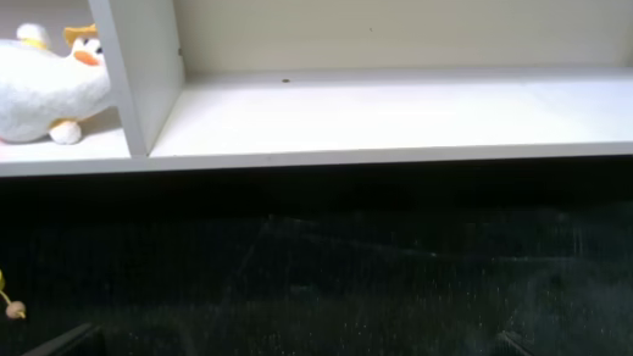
To centre the white plush duck by extending the frame, which side should I extend, right or left?
=> left
Which side should I shove the white plush duck from, left or right, so it slides out of the frame across the more distant side edge?
=> left
